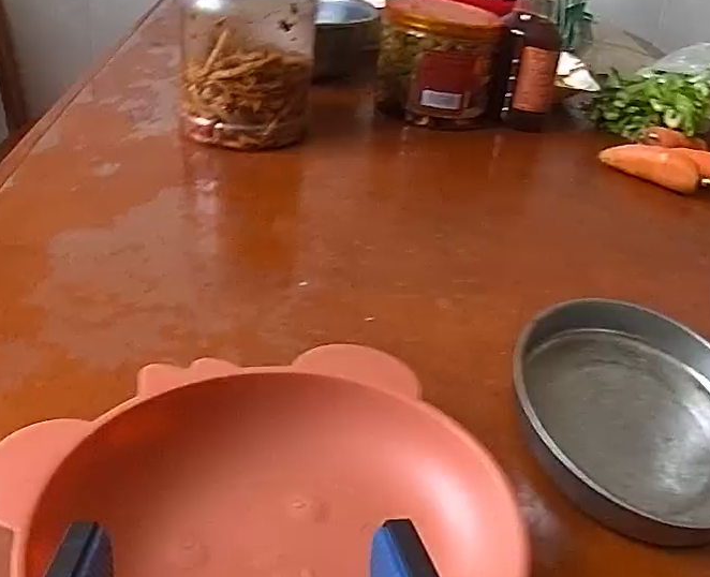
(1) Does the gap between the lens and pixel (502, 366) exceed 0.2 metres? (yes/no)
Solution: yes
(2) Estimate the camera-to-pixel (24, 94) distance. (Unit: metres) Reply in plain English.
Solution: Around 1.232 metres.
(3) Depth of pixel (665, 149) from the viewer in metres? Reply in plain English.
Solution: Somewhere near 0.523 metres.
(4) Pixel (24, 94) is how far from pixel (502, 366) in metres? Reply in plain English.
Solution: Best guess: 1.278 metres.
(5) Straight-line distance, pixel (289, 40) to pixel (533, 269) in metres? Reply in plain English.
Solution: They're about 0.221 metres apart.
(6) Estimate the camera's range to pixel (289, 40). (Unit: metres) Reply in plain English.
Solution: Roughly 0.431 metres.
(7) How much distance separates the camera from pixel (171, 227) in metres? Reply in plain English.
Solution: Estimated at 0.370 metres.
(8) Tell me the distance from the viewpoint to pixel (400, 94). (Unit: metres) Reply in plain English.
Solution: It's about 0.538 metres away.
